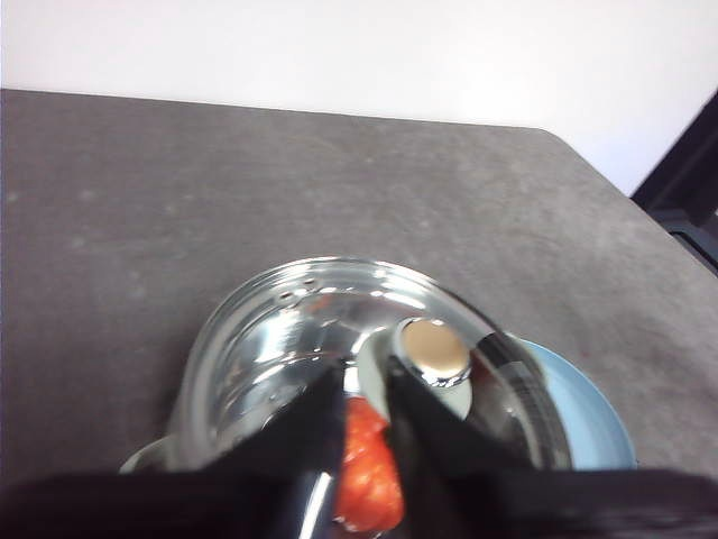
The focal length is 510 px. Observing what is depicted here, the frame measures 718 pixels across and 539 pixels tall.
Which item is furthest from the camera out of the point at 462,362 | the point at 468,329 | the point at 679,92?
the point at 679,92

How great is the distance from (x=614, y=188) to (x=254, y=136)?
2.404ft

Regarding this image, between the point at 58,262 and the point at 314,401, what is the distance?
452 mm

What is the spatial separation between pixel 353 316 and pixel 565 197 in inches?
26.92

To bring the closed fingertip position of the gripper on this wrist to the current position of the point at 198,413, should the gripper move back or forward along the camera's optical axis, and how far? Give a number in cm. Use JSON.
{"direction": "forward", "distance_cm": 13.3}

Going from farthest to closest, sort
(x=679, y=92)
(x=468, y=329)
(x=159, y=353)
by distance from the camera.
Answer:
(x=679, y=92)
(x=159, y=353)
(x=468, y=329)

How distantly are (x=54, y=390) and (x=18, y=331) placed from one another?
0.205 feet

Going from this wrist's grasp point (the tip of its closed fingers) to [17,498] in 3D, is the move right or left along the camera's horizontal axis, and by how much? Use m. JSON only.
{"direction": "left", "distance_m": 0.037}

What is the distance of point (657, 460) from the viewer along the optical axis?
545 mm

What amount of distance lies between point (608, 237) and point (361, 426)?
2.336 feet

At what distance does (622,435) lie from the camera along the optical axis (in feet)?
1.726

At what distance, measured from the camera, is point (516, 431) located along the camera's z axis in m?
0.346

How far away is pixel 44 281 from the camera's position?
444mm

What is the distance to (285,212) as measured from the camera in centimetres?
62.5

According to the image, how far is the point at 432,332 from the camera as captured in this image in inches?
11.01

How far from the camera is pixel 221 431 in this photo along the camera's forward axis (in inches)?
11.59

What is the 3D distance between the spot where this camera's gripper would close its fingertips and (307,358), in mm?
248

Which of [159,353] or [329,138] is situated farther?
[329,138]

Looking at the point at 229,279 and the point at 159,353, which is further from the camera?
the point at 229,279

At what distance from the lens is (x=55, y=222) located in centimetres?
49.5

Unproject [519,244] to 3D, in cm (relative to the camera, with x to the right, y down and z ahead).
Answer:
(22.6, -3.9, 75.7)

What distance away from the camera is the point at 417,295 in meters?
0.394

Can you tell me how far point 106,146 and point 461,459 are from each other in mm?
634

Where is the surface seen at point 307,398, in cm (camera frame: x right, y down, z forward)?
(-1.2, 2.6, 10.5)

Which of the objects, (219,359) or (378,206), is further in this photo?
(378,206)

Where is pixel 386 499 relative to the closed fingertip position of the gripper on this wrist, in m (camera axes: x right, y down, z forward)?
(0.011, 0.103, 0.158)

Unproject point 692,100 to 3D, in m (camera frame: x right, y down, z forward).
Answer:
(0.769, -0.401, 1.209)
